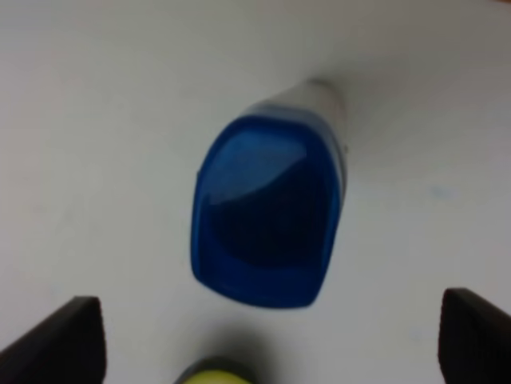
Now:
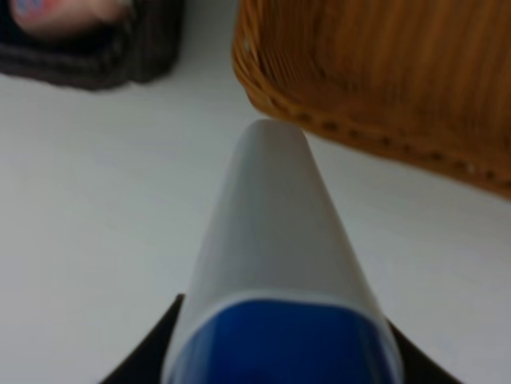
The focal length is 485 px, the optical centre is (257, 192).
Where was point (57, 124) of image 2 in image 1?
out of view
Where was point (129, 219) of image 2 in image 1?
[55, 124]
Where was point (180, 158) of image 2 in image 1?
[98, 37]
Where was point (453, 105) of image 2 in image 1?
out of view
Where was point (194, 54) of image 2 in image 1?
out of view
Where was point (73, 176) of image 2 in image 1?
out of view
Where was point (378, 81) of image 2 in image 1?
out of view
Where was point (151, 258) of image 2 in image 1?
[92, 166]
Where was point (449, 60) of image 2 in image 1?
out of view
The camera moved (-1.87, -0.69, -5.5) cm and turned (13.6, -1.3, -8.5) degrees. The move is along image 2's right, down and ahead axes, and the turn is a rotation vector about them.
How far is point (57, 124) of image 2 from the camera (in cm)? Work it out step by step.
Match in image 1: out of view, so can't triangulate
Estimated depth ≈ 35.7 cm
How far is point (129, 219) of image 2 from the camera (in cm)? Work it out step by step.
Match in image 1: (55, 124)
Lens distortion: small
With the camera's turn undone = (55, 124) rotated by (-13.6, 1.3, 8.5) degrees = (74, 212)
Parallax in x = 74 - 129 = -55 px
Pixels from centre = 74 - 257 = -183 px
Depth = (focal length * move right - pixels from centre * move ahead) / parallax = (485 * (-1.87) - (-183) * (-5.5)) / (-55) = (-906.95 - 1006.5) / (-55) = -1913.45 / (-55) = 34.8 cm
